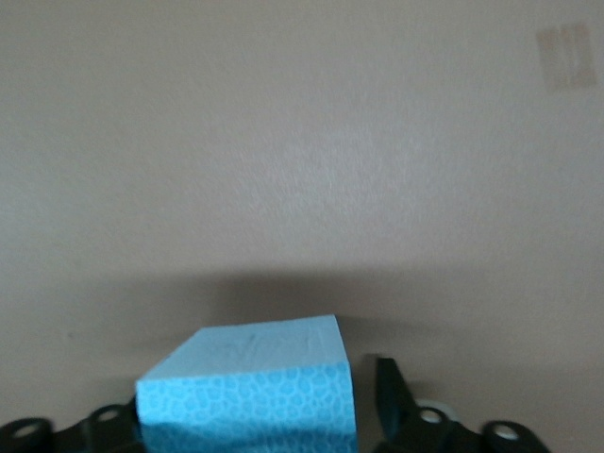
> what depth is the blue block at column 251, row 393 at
~4.0 in
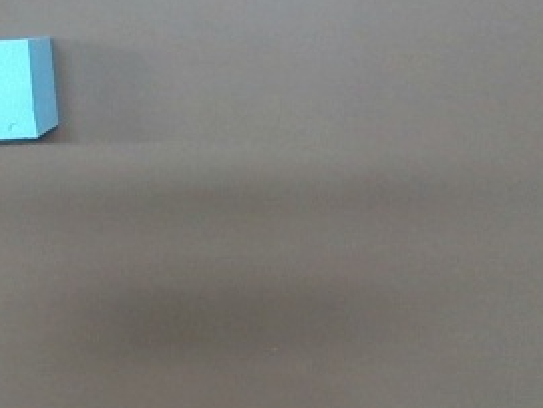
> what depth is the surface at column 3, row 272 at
~21.6 in
